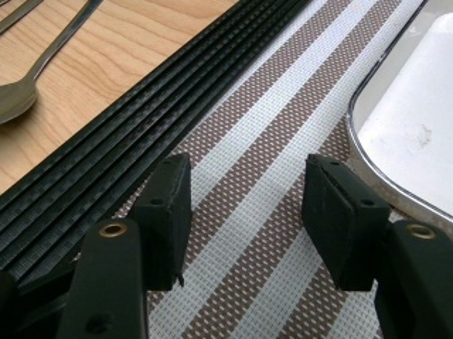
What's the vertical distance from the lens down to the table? 9.9 centimetres
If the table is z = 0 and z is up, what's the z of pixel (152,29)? 0.0 centimetres
